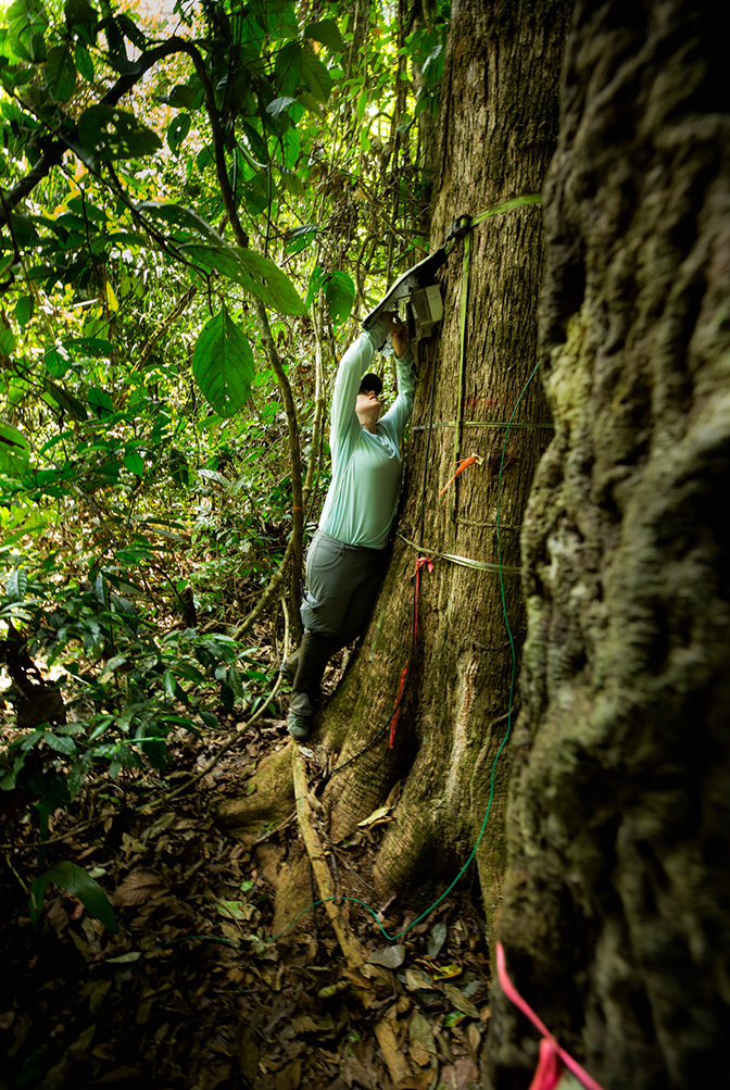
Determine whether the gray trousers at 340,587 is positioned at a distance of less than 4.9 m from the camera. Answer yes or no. Yes.
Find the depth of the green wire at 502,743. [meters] 2.08 m.
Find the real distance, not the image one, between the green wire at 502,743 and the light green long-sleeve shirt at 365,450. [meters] 1.30 m.
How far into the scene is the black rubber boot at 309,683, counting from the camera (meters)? 2.84 m.
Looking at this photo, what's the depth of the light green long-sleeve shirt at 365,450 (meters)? 2.63 m.
